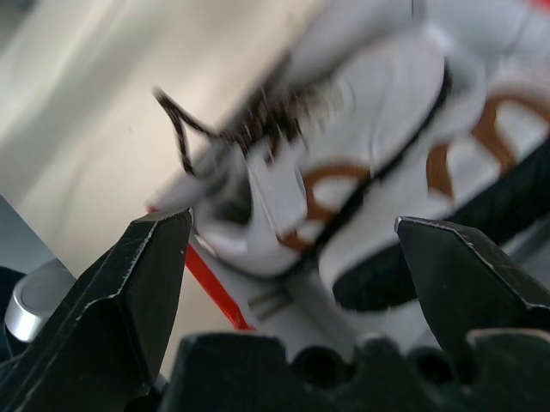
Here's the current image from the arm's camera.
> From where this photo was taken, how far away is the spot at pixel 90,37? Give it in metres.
0.317 metres.
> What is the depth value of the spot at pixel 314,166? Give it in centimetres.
16.9 centimetres.
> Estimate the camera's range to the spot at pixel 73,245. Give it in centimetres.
28.6 centimetres.
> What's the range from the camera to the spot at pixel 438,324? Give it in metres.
0.082 metres.
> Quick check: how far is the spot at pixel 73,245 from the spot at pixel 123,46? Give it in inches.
7.1 inches.
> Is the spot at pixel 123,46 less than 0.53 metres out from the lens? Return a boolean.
True
